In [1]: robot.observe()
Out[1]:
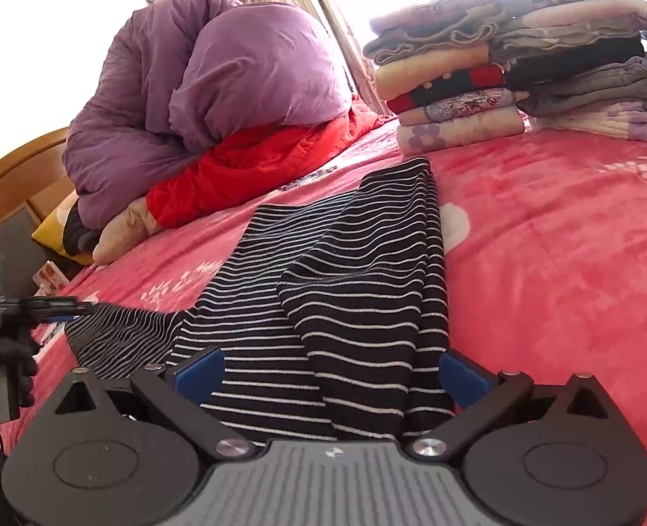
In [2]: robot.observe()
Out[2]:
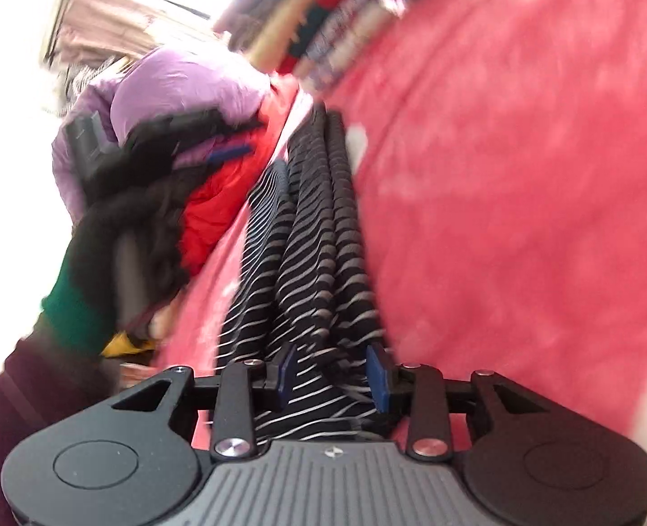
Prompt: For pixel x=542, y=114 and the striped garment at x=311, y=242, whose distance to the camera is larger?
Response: The striped garment at x=311, y=242

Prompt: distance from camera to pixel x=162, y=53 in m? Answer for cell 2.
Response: 0.644 m

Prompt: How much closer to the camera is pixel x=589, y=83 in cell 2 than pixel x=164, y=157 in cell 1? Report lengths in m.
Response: 0.657 m

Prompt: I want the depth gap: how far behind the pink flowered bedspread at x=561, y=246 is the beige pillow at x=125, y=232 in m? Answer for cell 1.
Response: 0.550 m

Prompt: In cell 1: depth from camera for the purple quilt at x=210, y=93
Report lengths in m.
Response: 0.615 m

